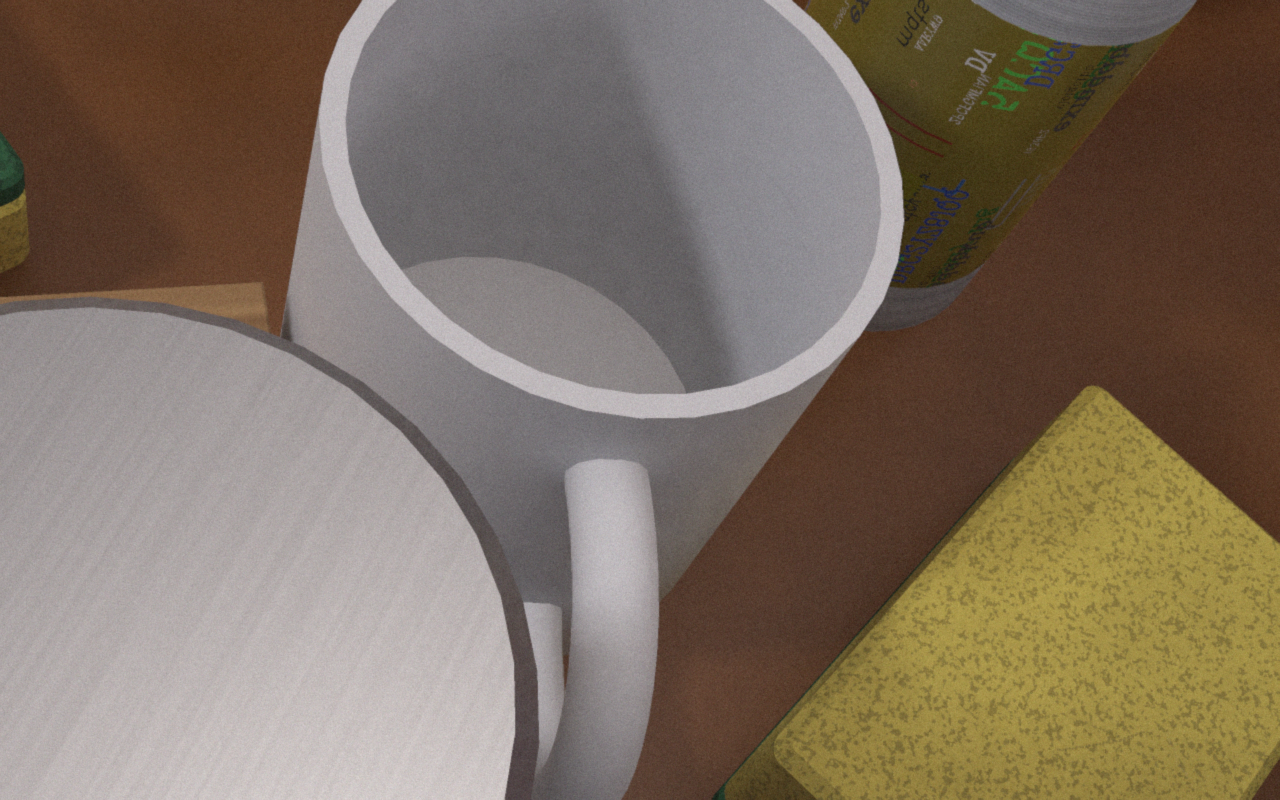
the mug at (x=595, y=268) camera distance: 29.3 cm.
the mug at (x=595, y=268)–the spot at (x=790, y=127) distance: 6.1 cm.
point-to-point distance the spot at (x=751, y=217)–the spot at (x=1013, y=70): 4.2 cm.
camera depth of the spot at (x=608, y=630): 19.7 cm.
